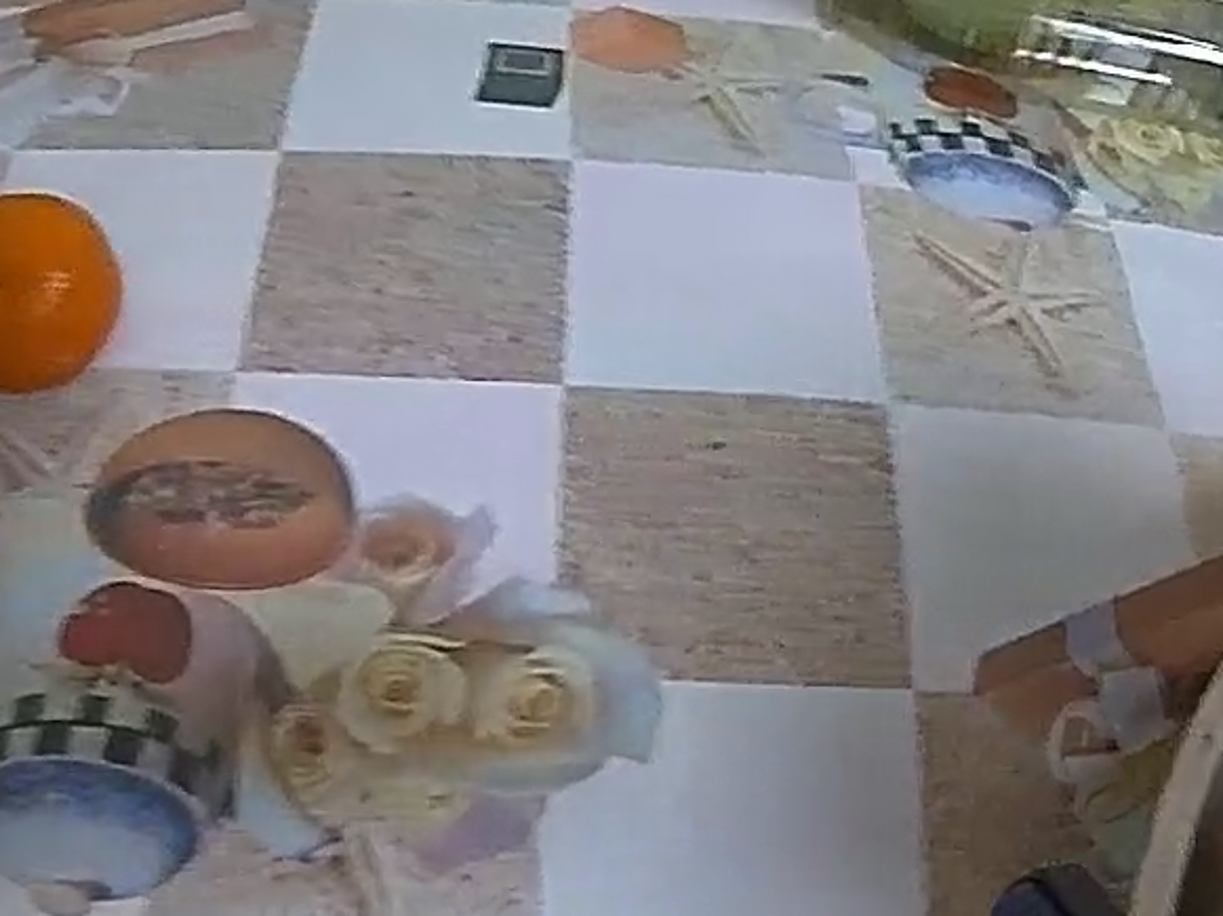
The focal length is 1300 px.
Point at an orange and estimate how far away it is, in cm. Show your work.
Position in the image: (22, 291)
Opposite edges: (24, 194), (24, 390)
Span in pixels = 390 - 194 = 196 px
Actual span ~ 3.9 cm
Depth = focal length * actual span / span in pixels = 1300 * 3.9 / 196 = 25.9 cm
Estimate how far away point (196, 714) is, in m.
0.225
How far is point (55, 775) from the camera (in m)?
0.219
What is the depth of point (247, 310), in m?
0.271
